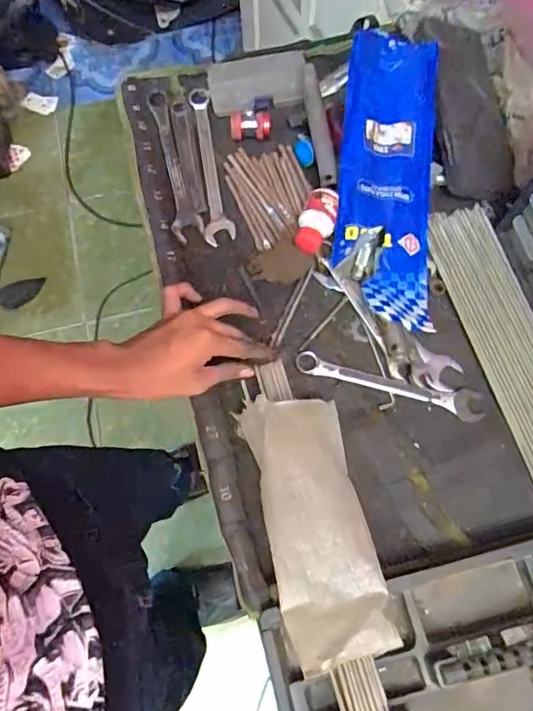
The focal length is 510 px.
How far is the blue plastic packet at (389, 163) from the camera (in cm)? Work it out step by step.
Edges: (385, 32), (382, 316)
Physical size across the view ≈ 31.7 cm
Size in pixels = √((385 - 382)² + (316 - 32)²) = 284 px
Distance from the camera = focal length × physical size / size in pixels = 510 × 31.7 / 284 = 56.9 cm
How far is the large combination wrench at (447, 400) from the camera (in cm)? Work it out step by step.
Edges: (297, 354), (482, 411)
Physical size across the view ≈ 20.5 cm
Size in pixels = √((482 - 297)² + (411 - 354)²) = 194 px
Distance from the camera = focal length × physical size / size in pixels = 510 × 20.5 / 194 = 53.9 cm
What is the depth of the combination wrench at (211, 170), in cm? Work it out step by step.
Edges: (199, 88), (217, 245)
Physical size across the view ≈ 19.5 cm
Size in pixels = √((217 - 199)² + (245 - 88)²) = 158 px
Distance from the camera = focal length × physical size / size in pixels = 510 × 19.5 / 158 = 62.9 cm
